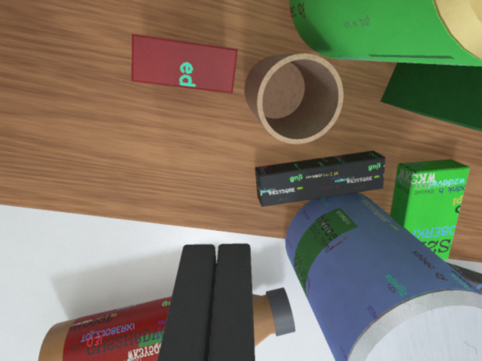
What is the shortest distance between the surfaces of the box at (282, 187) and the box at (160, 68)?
0.06 m
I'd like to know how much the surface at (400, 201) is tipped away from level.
90°
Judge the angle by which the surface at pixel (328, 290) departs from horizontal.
90°
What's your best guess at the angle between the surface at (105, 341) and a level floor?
60°
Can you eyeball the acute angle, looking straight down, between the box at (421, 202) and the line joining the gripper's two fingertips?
89°
